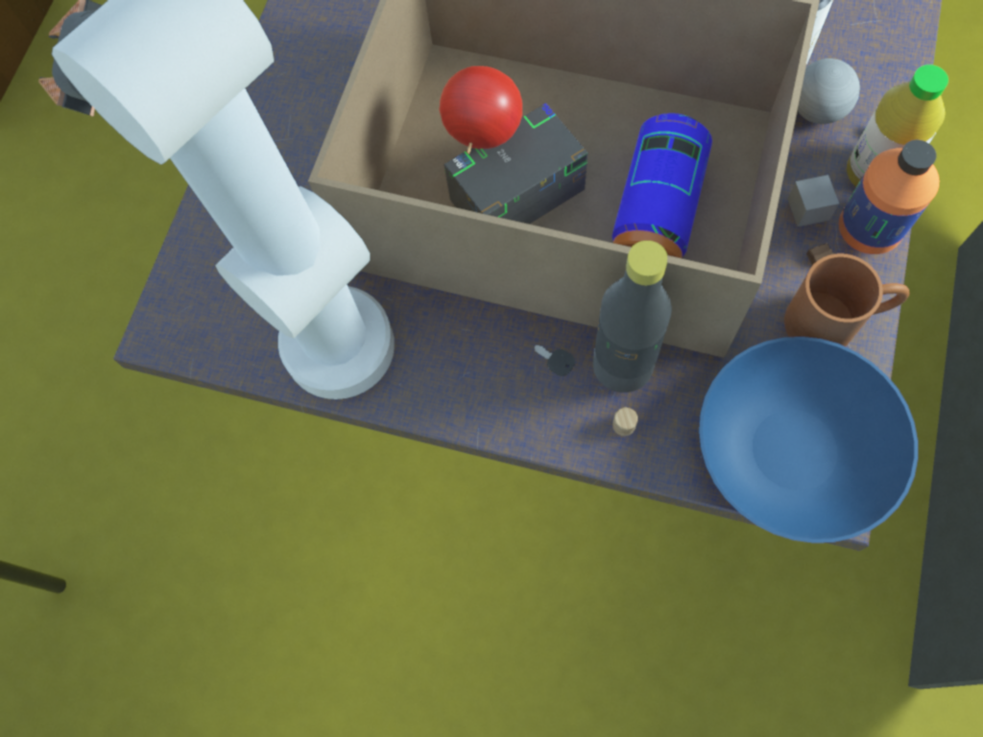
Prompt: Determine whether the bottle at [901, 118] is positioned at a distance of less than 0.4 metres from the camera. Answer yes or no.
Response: no

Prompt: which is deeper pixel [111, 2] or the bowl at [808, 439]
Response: bowl at [808, 439]

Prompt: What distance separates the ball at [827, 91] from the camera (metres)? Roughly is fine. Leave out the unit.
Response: 0.97

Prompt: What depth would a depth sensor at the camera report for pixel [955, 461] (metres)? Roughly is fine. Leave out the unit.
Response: 1.62

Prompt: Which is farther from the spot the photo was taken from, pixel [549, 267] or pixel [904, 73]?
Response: pixel [904, 73]

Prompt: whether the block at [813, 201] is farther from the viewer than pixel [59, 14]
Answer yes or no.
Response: no

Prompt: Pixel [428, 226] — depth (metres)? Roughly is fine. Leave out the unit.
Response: 0.85

